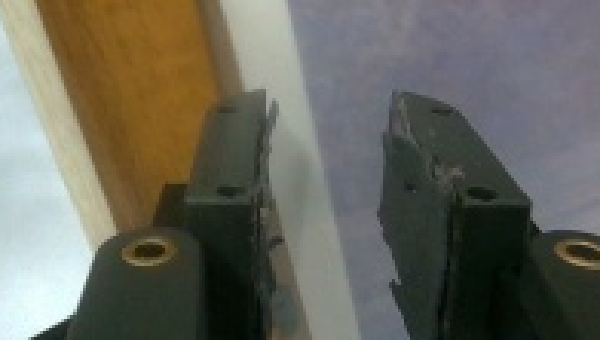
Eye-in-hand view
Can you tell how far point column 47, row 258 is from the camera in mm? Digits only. 236
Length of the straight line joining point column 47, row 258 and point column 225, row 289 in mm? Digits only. 180
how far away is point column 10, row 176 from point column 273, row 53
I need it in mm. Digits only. 197
